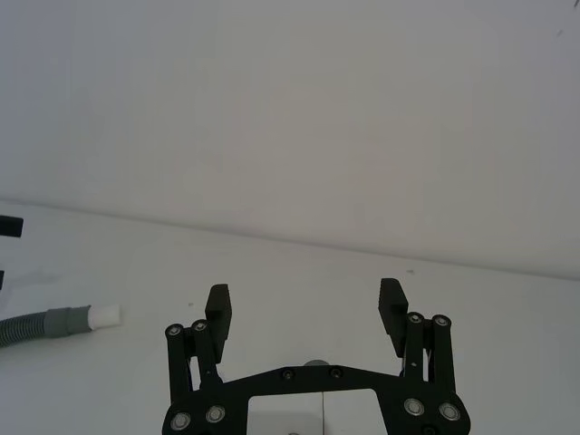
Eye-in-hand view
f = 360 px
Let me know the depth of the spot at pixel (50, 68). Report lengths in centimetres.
47.5cm
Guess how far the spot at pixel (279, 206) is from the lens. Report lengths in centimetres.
51.0cm
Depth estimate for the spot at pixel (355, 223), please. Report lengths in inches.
19.5in
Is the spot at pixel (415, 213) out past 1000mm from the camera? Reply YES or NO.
NO
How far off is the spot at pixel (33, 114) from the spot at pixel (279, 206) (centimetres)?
38.5cm
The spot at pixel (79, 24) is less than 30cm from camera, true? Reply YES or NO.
NO
